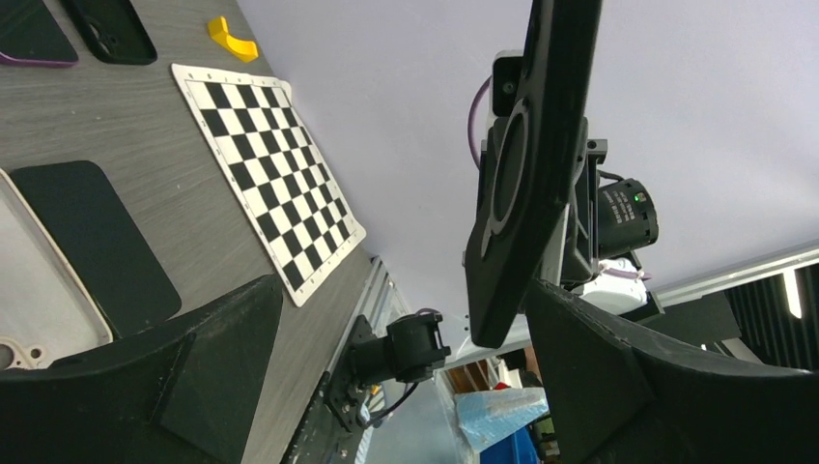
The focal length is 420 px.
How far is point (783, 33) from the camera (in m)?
0.673
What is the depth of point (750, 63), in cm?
69.3
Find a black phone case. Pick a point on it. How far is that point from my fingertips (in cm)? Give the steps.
Where the fingertips would meet: at (400, 284), depth ~ 14.9 cm
Black phone case: at (67, 188), depth ~ 31.9 cm
Ahead = object depth - fingertip depth = 31.9 - 14.9 = 17.0 cm
Right of the fingertips ~ -26.2 cm
Down from the fingertips ~ -5.2 cm
Total distance = sqrt(ahead**2 + right**2 + down**2) = sqrt(17.0**2 + (-26.2)**2 + (-5.2)**2) = 31.7 cm
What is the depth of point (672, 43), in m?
0.695
